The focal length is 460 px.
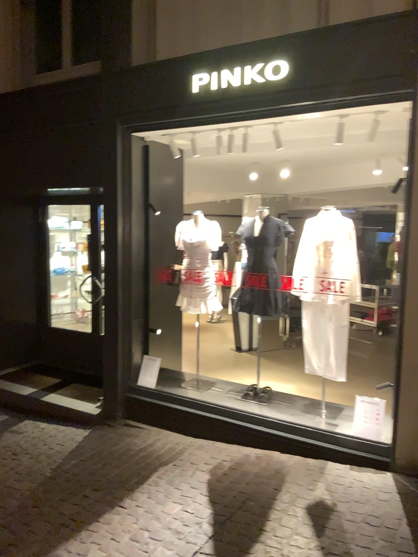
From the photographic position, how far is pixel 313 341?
3951 millimetres

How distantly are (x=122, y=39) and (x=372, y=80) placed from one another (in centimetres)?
233

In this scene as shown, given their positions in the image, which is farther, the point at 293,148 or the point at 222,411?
the point at 293,148

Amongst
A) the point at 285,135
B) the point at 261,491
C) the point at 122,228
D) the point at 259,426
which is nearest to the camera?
the point at 261,491

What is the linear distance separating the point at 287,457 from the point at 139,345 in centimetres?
190

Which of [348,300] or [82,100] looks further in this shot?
[82,100]

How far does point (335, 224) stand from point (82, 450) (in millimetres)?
2801

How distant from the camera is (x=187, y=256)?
14.4ft

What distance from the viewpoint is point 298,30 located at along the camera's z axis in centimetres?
369

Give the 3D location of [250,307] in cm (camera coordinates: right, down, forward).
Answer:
(38, 31, 413)

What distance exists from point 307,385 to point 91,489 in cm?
228

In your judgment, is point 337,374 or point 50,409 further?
point 50,409

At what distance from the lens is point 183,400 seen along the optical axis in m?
4.28

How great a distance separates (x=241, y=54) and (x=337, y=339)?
242 cm

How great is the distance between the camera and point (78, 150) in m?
4.70

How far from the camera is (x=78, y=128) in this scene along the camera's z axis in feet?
15.3

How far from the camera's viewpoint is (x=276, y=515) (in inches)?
111

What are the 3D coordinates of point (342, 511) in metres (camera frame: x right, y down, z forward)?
(0.81, 1.44, 2.81)

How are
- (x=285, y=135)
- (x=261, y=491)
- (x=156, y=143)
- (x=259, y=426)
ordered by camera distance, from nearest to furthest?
(x=261, y=491) < (x=259, y=426) < (x=285, y=135) < (x=156, y=143)

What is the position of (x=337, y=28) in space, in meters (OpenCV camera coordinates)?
(0.91, -1.72, 3.28)

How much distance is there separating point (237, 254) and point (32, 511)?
8.21 ft

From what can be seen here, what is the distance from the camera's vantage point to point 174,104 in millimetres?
3994

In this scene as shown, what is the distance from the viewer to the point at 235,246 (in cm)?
420
